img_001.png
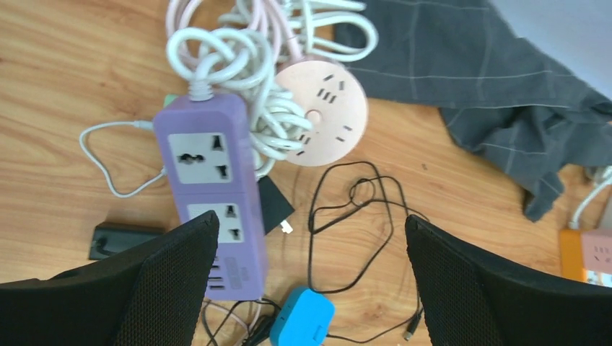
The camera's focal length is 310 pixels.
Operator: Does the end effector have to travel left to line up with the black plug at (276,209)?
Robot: Yes.
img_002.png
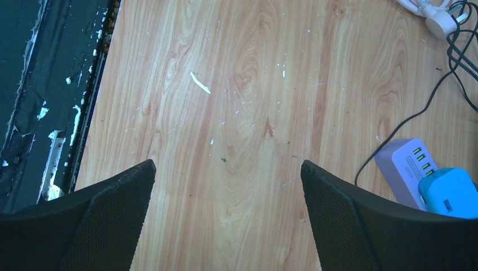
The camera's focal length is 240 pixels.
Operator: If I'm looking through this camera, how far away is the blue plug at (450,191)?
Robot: About 275 millimeters from the camera.
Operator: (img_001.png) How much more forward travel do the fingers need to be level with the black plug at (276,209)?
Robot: Around 79 millimeters to go.
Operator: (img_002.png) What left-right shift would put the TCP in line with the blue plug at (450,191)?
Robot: Approximately 250 millimeters to the right.
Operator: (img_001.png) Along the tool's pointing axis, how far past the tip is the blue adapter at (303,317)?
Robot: Roughly 7 millimeters ahead of the tips.
